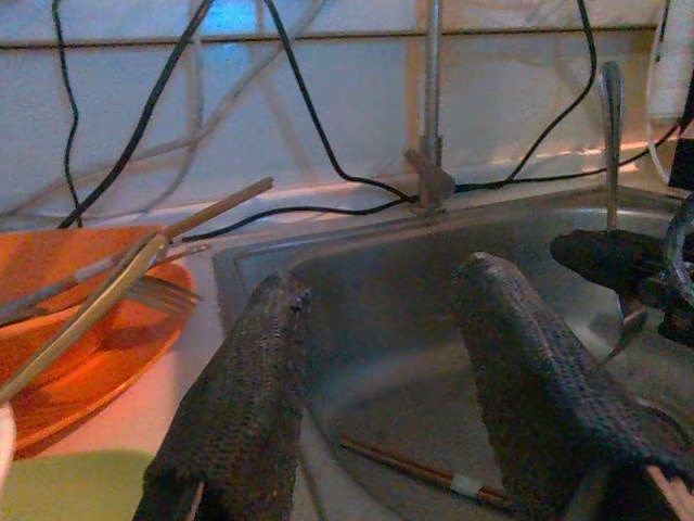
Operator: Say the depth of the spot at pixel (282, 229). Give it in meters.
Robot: 0.493 meters.
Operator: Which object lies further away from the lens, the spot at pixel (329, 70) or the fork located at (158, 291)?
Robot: The spot at pixel (329, 70).
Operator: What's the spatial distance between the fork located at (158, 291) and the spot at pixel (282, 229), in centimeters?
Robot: 25.0 centimeters.
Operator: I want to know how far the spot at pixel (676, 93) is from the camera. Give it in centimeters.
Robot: 51.7 centimeters.
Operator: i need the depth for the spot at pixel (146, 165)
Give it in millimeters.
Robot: 437 millimeters.
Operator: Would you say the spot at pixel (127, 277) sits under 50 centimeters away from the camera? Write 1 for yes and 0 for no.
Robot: 1
